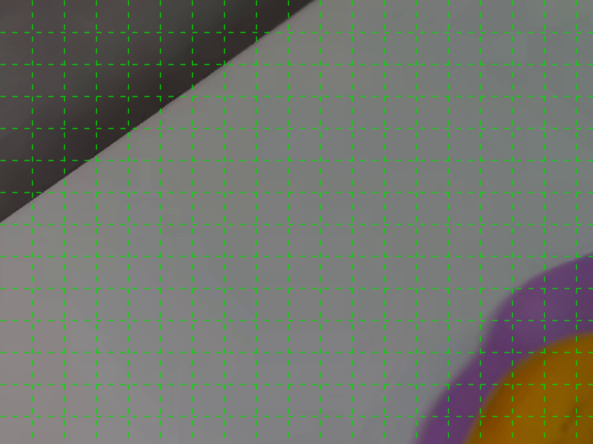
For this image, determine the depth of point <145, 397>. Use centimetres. 42.7
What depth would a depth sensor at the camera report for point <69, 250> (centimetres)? 51.4
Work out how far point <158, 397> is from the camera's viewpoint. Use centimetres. 42.4
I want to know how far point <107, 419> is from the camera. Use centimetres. 42.6
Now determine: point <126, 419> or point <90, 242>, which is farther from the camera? point <90, 242>
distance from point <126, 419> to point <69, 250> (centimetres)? 13.1
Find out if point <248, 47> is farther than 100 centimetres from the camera no
